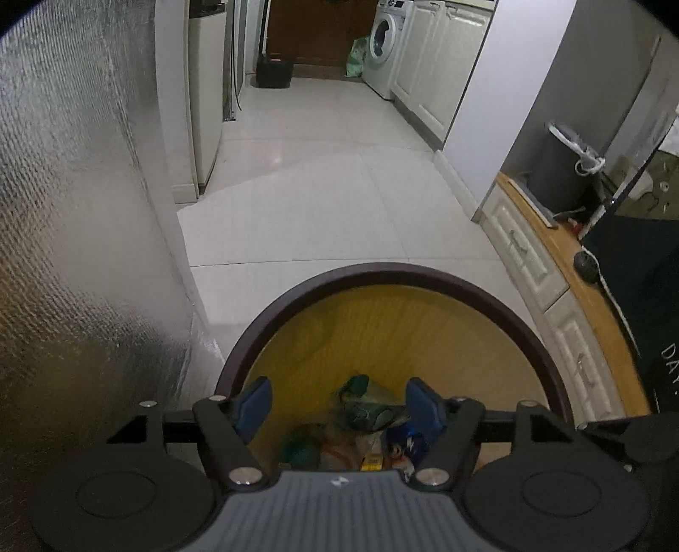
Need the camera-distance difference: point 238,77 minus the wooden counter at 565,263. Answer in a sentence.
The difference in camera distance, point 238,77 minus the wooden counter at 565,263, is 61.9cm.

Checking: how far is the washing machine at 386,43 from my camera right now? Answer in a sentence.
The washing machine at 386,43 lies at roughly 161.8cm from the camera.

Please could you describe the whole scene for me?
The gripper is held over a round, dark-rimmed bin with some colourful rubbish in the bottom. Beyond it, a pale tiled floor leads to a washing machine and white cabinets at the far end. A shiny silver textured surface is on the left, and a wooden countertop with white drawers is on the right.

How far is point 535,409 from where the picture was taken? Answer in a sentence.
From the viewpoint of this photo, point 535,409 is 8.4cm away.

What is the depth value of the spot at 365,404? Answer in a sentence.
The photo places the spot at 365,404 at a depth of 32.3cm.

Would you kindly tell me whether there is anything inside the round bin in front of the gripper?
Yes, there is.

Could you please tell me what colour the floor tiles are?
White or off-white

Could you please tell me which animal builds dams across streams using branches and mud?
Beavers build dams across streams using branches and mud.

